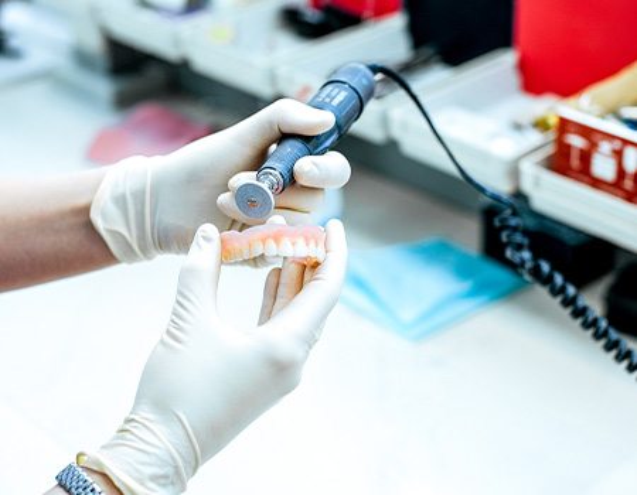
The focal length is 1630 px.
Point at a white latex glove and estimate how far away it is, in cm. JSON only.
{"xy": [204, 184], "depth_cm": 107.3}
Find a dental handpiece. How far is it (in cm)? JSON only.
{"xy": [296, 147], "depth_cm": 99.0}
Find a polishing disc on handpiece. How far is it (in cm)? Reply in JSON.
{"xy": [255, 200], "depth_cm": 93.5}
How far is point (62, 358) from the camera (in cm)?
130.2
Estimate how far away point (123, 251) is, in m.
1.115
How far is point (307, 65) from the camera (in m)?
1.520
